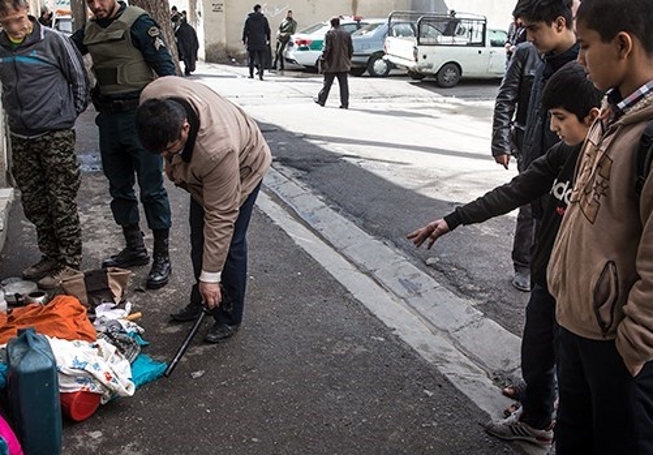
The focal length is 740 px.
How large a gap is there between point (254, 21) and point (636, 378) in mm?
18254

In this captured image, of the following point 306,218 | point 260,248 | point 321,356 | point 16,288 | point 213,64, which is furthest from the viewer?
point 213,64

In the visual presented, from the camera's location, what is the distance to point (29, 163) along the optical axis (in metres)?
4.57

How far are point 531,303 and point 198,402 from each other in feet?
5.16

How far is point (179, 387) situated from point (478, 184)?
5.19 meters

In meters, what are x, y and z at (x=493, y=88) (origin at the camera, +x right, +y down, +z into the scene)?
(4.41, -3.68, 19.41)

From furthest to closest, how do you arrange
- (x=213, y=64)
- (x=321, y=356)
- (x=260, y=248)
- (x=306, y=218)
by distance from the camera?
(x=213, y=64), (x=306, y=218), (x=260, y=248), (x=321, y=356)

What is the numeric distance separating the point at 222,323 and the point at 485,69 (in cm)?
1655

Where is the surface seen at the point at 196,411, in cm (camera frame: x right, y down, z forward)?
(-59, 83, 333)

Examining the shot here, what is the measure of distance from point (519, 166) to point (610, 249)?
2700 millimetres

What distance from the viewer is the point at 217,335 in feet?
13.2

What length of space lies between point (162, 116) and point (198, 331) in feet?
4.63

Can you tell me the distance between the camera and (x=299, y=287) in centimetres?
489

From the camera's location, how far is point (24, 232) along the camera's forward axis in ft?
19.1

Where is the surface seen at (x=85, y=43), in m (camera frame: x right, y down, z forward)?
(-1.55, -1.18, 4.81)

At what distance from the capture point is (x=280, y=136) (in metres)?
11.0

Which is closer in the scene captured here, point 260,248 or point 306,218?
point 260,248

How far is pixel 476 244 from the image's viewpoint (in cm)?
594

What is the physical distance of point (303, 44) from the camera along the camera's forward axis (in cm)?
2174

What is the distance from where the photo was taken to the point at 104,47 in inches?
188

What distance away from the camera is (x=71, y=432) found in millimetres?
3150

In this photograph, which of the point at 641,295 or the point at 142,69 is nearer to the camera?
the point at 641,295
